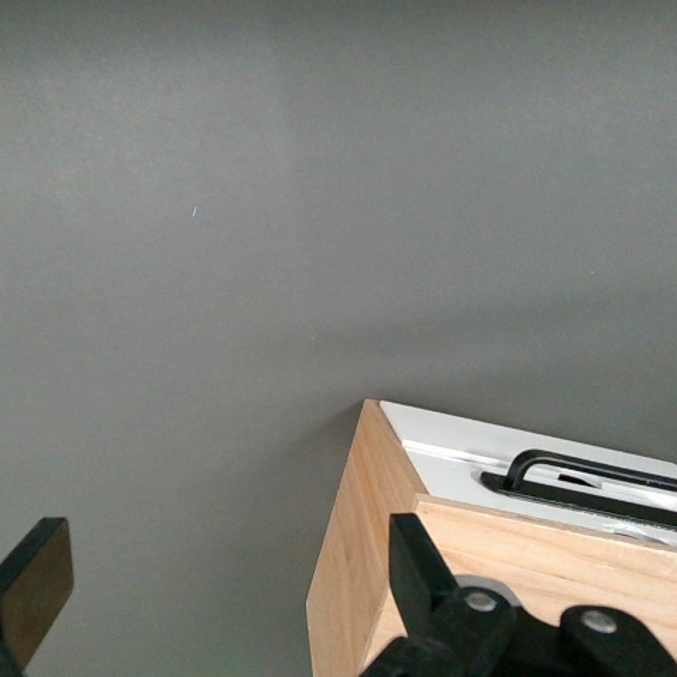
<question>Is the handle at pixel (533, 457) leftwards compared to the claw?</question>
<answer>no</answer>
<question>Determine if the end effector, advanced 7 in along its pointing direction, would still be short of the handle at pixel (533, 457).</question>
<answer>yes</answer>
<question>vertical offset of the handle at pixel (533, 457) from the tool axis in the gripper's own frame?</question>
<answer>1.8 in down</answer>
